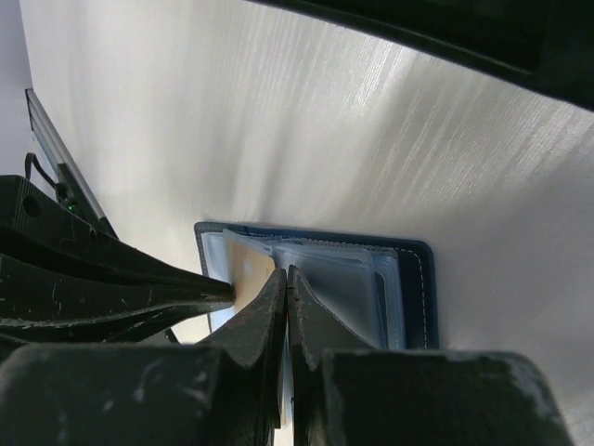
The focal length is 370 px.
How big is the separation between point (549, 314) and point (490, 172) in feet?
0.127

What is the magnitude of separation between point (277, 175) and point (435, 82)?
0.079 metres

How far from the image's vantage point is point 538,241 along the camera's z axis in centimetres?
8.9

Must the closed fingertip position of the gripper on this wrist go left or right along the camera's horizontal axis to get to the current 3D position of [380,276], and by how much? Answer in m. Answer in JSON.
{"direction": "right", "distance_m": 0.032}

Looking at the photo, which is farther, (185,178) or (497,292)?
(185,178)

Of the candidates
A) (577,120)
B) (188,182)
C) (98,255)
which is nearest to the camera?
(577,120)

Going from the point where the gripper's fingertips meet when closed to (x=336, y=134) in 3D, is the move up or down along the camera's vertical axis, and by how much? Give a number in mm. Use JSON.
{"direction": "up", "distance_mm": 53}

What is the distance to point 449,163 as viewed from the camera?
101 millimetres

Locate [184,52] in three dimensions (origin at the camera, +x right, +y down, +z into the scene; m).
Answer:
(-0.061, -0.094, 0.195)

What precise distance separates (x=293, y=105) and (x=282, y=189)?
0.036 meters

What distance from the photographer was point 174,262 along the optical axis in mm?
276

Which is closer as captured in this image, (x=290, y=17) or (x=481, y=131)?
(x=481, y=131)

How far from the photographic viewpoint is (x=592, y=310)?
0.084 meters

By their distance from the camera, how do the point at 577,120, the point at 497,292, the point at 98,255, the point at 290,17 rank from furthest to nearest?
the point at 98,255 > the point at 290,17 > the point at 497,292 > the point at 577,120

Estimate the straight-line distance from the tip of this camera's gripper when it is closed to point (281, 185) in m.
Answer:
0.039

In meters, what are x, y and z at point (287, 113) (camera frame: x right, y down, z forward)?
(-0.004, -0.045, 0.146)

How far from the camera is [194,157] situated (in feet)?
0.703

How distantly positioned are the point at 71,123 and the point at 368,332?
1.465 ft

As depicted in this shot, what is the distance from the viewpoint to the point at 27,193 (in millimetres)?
129

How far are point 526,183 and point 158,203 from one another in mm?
246

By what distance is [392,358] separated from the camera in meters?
0.033

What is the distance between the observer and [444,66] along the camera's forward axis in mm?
96

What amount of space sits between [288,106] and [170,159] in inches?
4.92

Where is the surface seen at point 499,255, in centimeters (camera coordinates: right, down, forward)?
(5.4, 0.8, 9.7)

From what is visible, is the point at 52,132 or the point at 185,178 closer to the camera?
the point at 185,178

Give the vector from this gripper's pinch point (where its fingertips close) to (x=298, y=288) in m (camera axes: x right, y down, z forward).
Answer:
(0.004, 0.000, -0.032)

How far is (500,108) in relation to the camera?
3.48 inches
